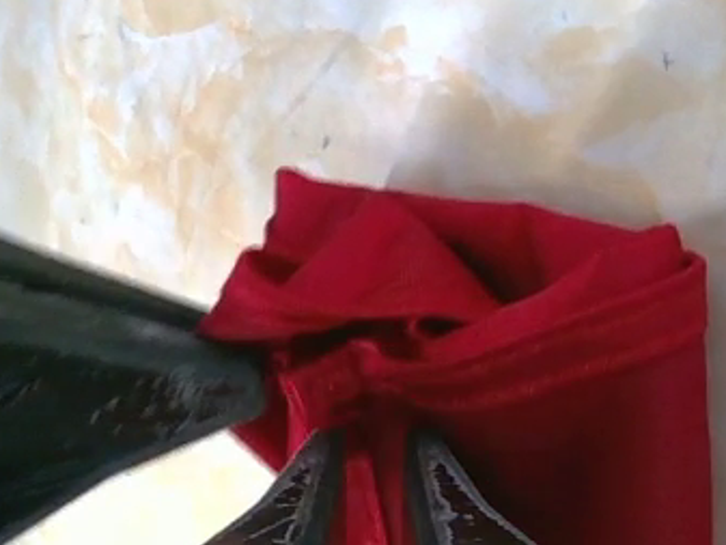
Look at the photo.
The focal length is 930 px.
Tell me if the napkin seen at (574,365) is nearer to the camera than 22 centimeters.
yes
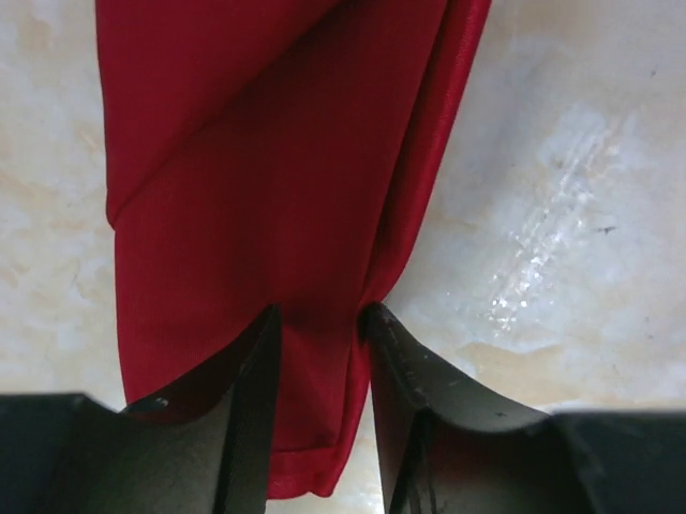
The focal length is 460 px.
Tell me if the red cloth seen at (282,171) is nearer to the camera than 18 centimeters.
yes
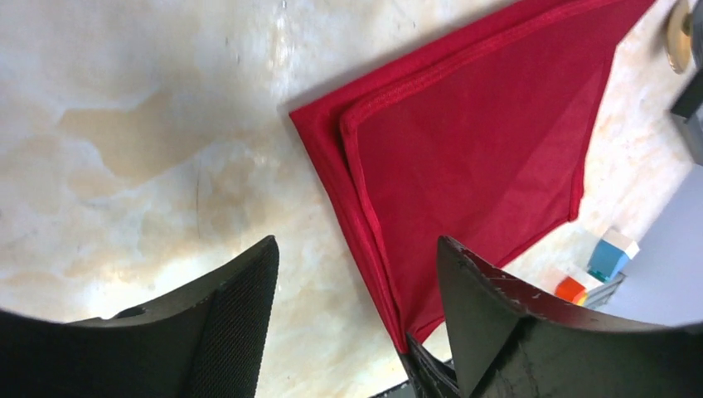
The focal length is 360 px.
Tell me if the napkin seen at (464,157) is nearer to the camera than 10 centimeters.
no
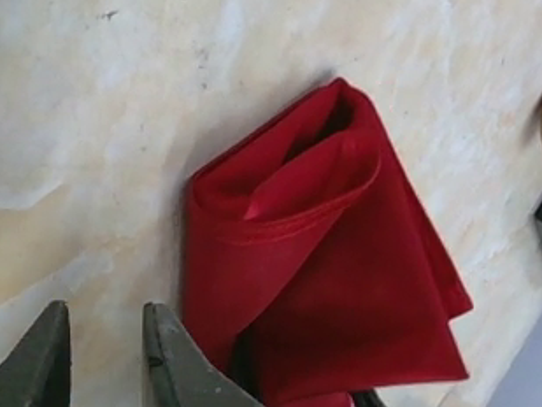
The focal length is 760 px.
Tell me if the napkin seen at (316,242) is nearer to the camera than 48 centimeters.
yes
